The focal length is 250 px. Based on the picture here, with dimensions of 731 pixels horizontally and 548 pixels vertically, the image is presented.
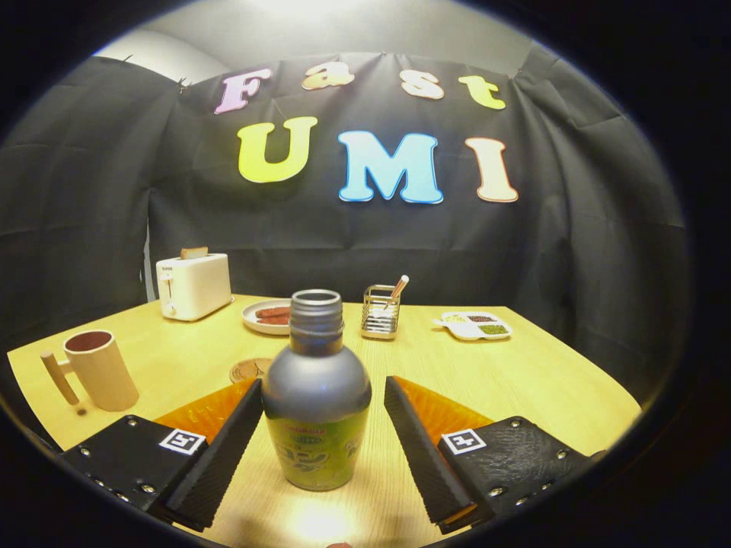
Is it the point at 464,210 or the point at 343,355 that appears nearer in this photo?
the point at 343,355

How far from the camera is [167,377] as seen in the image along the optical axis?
25.7 cm

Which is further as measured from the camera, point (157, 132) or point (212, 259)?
point (157, 132)

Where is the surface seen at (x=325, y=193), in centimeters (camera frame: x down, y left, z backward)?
(-29.3, 11.9, -74.7)

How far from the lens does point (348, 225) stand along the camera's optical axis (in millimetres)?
754

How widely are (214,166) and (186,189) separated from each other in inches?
6.94

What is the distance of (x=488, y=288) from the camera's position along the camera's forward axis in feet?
2.44

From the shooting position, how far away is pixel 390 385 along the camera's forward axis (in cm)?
14.1

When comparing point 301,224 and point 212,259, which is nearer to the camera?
point 212,259

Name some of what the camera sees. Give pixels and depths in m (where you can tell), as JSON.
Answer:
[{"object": "white toaster", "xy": [193, 285], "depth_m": 0.478}, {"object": "round brown coaster", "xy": [247, 371], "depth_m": 0.313}, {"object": "beige cup", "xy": [99, 371]}, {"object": "grey bottle", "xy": [316, 388], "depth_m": 0.101}, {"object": "white divided dish", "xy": [476, 325], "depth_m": 0.509}, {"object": "wooden table", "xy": [518, 380], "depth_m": 0.298}]

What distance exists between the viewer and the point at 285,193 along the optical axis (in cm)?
75.8

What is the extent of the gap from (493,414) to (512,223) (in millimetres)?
697

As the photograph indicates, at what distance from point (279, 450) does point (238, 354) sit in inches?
11.85

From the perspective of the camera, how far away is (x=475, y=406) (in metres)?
0.26

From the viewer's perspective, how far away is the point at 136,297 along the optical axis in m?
0.79

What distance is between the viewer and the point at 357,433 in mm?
112

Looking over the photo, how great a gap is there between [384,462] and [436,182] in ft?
2.59

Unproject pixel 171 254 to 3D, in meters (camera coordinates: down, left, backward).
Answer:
(-0.109, 0.825, -0.837)
